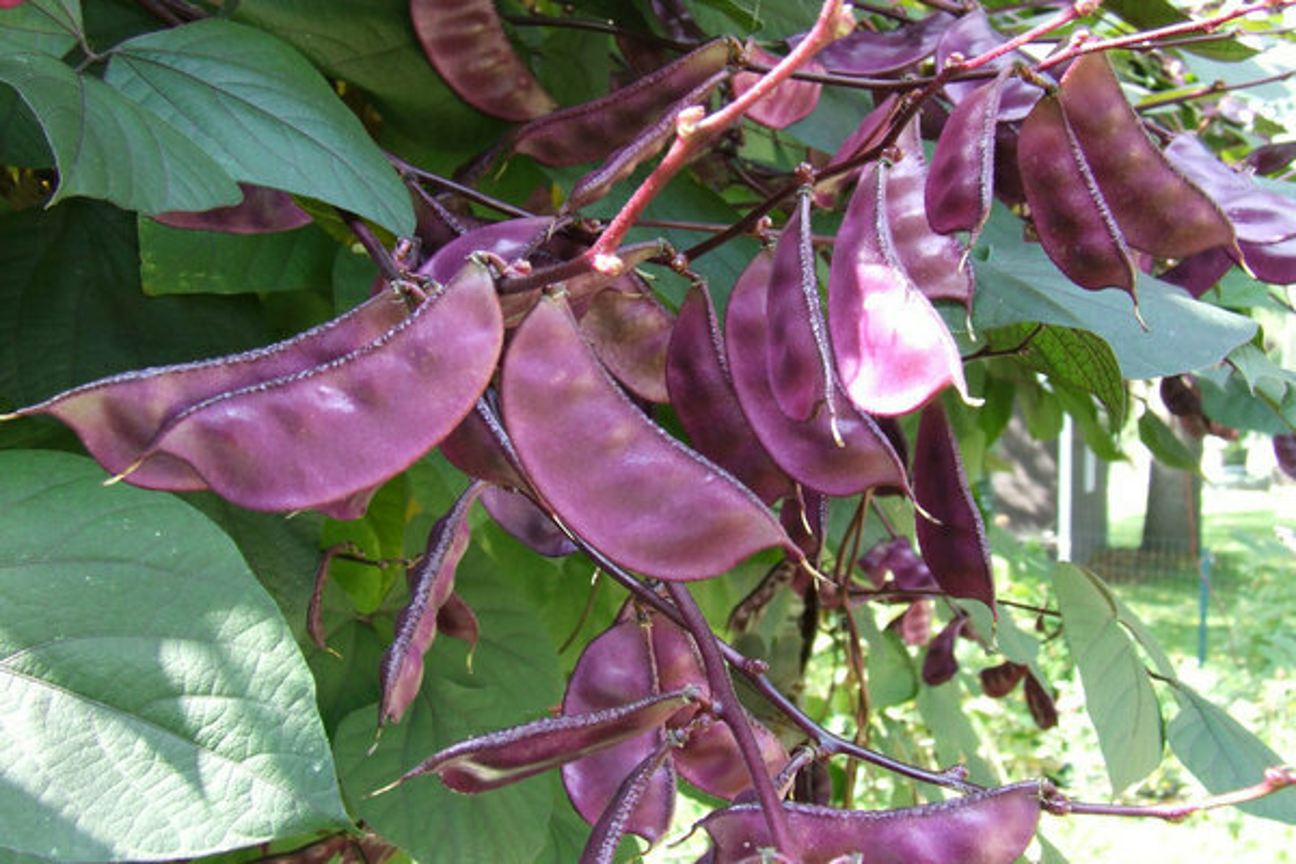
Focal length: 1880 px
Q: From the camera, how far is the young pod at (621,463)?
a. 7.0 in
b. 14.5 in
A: b.
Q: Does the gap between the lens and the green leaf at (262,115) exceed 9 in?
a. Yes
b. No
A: a.
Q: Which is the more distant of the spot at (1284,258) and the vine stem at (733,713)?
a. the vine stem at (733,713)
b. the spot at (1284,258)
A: b.
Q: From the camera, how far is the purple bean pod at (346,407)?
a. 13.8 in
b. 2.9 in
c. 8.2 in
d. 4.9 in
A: a.
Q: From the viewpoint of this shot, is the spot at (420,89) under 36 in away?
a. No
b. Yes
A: b.
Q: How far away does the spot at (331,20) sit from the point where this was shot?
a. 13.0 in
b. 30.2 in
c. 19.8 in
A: c.
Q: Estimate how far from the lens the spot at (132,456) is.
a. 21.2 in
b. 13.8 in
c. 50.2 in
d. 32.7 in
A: b.
